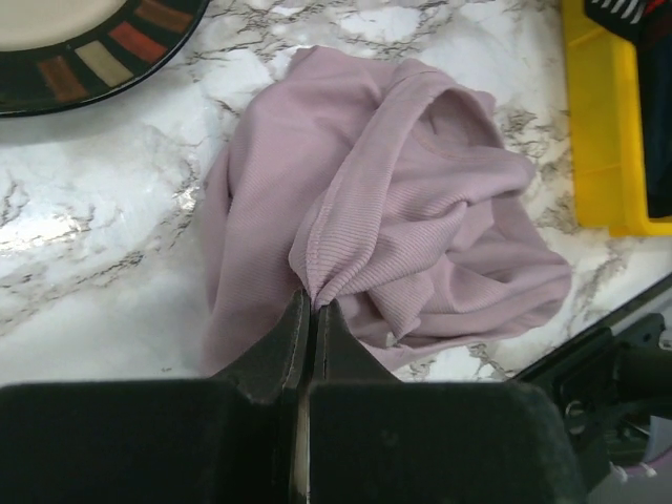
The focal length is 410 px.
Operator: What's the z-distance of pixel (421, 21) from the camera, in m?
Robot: 0.311
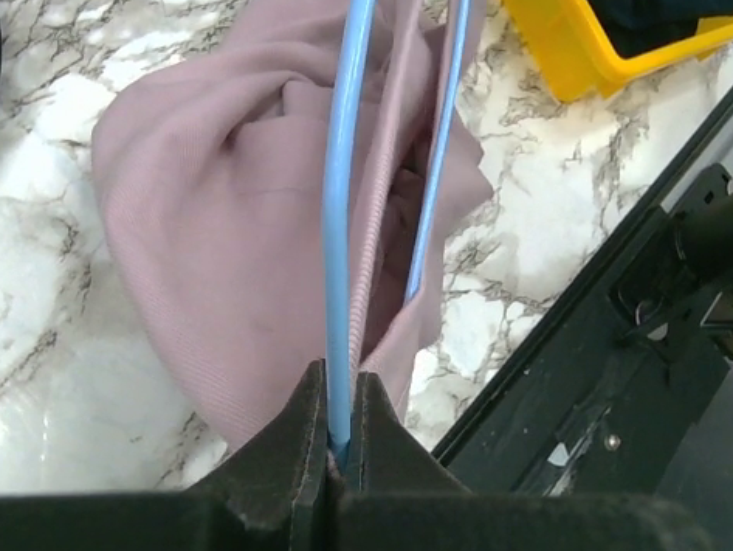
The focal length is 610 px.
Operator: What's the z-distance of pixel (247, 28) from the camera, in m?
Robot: 0.342
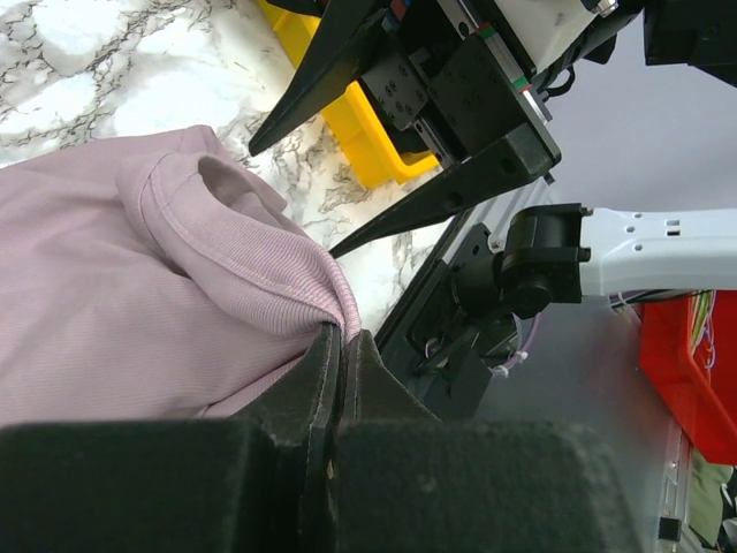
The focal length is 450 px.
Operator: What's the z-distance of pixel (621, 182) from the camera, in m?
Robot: 0.649
